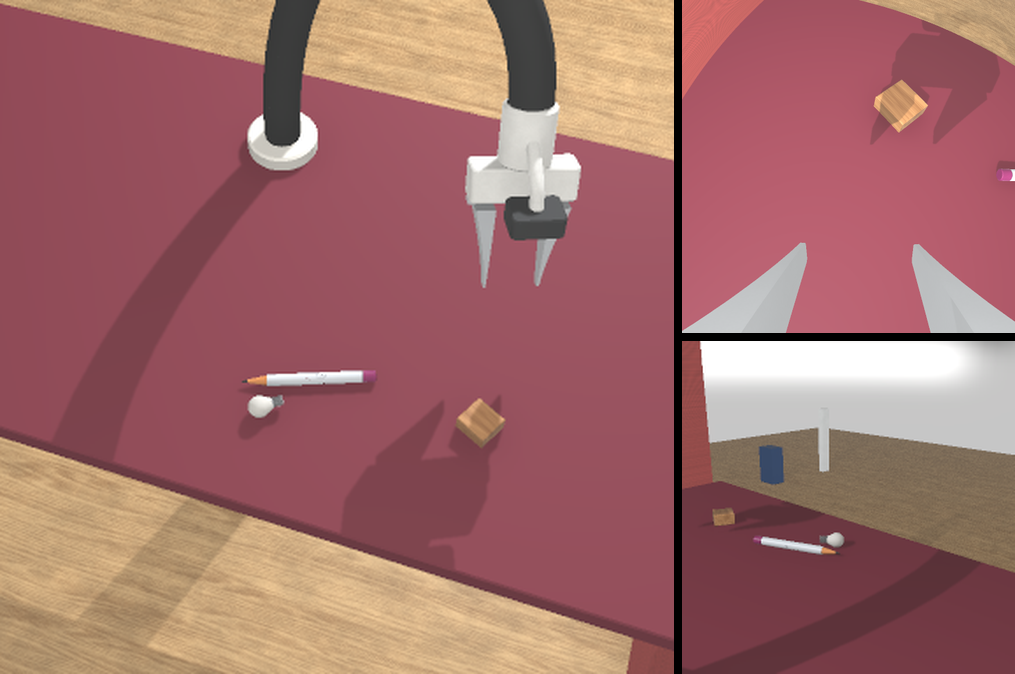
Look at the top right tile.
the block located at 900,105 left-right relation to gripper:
right
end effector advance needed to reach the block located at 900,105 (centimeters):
10.5
